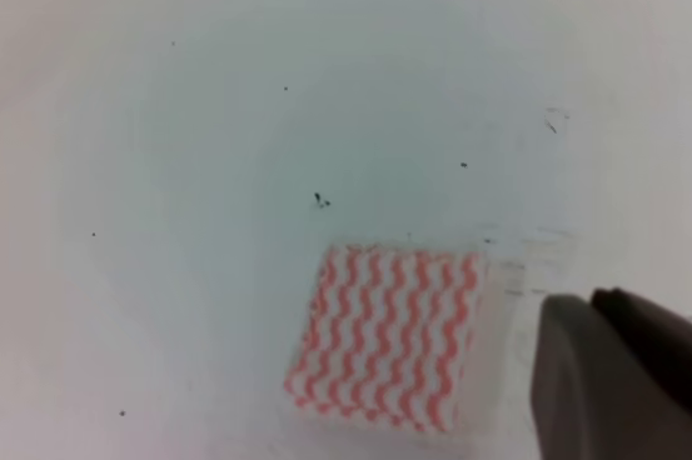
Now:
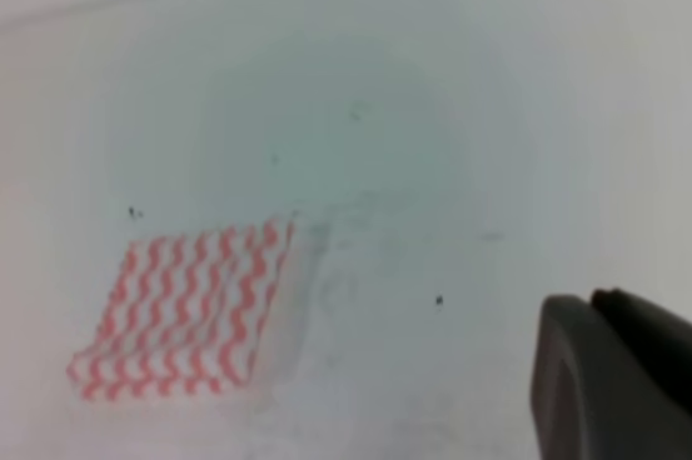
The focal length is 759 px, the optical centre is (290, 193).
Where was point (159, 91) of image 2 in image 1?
[332, 50]
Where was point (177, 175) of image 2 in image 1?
[360, 167]
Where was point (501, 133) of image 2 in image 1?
out of view
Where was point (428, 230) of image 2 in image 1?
hidden
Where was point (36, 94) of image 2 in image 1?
[202, 27]
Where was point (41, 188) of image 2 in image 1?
[225, 154]
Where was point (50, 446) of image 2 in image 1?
[275, 452]
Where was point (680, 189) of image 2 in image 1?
out of view
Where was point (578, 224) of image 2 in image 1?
out of view
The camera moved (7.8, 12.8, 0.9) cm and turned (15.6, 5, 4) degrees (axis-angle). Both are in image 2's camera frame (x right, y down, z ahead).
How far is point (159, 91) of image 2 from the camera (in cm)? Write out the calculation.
Match in image 1: (332, 50)
Lens distortion: small
Without the rotation = (332, 50) rotated by (-15.6, -5, -4) degrees = (262, 258)
Disparity in y = 258 - 91 = 167 px
Pixels from centre = 258 - 193 = 65 px
Depth = (focal length * move down - pixels from centre * move ahead) / disparity = (759 * 12.8 - 65 * 0.9) / 167 = (9715.2 - 58.5) / 167 = 9656.7 / 167 = 57.8 cm
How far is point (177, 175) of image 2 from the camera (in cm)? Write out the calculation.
Match in image 1: (360, 167)
Lens distortion: small
Without the rotation = (360, 167) rotated by (-15.6, -5, -4) degrees = (300, 374)
Disparity in y = 374 - 175 = 199 px
Pixels from centre = 374 - 193 = 181 px
Depth = (focal length * move down - pixels from centre * move ahead) / disparity = (759 * 12.8 - 181 * 0.9) / 199 = (9715.2 - 162.9) / 199 = 9552.3 / 199 = 48.0 cm
